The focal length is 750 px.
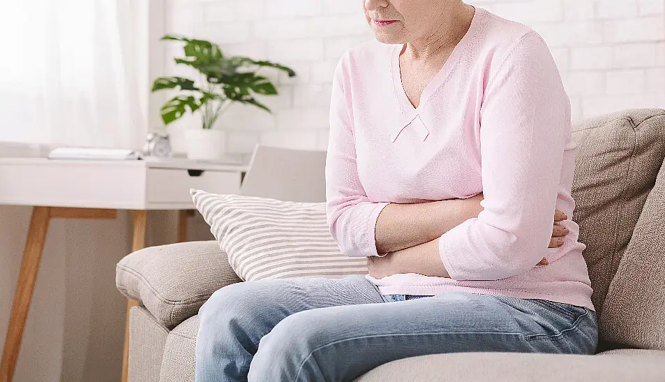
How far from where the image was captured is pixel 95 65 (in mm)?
2826

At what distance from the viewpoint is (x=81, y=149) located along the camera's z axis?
7.67ft

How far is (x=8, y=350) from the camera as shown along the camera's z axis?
2.33m

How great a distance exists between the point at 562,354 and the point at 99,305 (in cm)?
219

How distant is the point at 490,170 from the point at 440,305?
8.3 inches

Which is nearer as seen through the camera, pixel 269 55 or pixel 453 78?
pixel 453 78

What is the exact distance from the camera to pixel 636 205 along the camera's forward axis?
137 cm

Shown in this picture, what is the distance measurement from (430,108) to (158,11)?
7.63ft

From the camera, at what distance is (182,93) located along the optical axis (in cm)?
329

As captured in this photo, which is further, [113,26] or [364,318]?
[113,26]

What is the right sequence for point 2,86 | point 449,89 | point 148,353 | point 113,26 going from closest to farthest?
point 449,89 → point 148,353 → point 2,86 → point 113,26

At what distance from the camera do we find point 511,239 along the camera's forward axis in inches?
41.9

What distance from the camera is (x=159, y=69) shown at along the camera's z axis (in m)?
3.25

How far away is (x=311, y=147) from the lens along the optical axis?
10.0ft

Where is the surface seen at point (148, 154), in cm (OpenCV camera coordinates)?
(-62, -12, 255)

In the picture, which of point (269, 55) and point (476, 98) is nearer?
point (476, 98)

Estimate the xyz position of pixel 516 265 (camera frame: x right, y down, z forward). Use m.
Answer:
(0.26, 0.11, 1.08)

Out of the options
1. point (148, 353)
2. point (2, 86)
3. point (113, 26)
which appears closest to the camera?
point (148, 353)

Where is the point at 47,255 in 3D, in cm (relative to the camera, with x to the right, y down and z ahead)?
(-100, 23, 264)

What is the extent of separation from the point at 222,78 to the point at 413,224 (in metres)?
1.88

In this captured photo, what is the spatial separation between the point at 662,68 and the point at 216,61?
63.4 inches

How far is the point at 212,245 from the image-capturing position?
6.12ft

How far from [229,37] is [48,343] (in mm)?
1421
